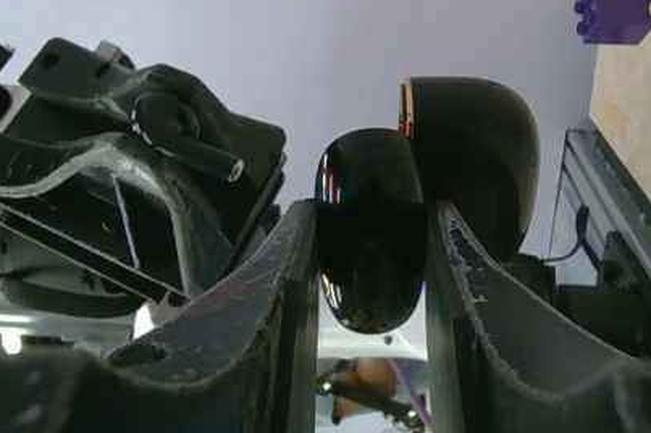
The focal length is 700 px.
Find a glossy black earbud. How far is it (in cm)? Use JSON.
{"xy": [370, 214], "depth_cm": 13.0}
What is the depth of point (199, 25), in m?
0.77
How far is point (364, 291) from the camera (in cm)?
13.2
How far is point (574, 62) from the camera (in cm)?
77.3
